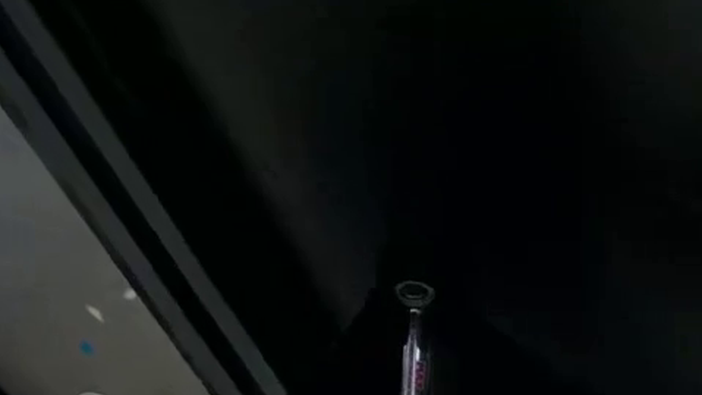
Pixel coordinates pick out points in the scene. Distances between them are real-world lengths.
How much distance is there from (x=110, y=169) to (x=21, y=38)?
0.033 meters

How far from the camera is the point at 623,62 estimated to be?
70 millimetres

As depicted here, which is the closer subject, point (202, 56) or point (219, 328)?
point (202, 56)

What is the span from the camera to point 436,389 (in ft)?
0.292

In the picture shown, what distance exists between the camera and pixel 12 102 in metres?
0.115

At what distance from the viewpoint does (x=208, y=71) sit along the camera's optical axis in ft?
0.339

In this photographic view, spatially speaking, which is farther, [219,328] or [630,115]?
[219,328]

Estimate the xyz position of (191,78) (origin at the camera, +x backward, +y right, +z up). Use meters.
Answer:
(-0.105, -0.034, 0.026)

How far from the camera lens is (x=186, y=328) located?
130 mm

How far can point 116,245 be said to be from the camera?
0.404 ft

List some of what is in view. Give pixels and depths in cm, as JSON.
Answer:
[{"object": "slim battery", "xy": [414, 359], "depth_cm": 9.6}]

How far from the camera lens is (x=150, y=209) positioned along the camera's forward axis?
0.122 m

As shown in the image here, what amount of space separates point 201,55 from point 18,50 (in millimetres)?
45

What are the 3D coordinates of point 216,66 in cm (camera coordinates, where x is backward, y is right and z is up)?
(-10.2, -2.8, 2.7)

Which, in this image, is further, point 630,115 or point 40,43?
point 40,43

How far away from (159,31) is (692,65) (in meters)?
0.097

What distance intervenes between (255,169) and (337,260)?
0.029m

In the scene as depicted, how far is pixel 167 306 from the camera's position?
0.127 metres
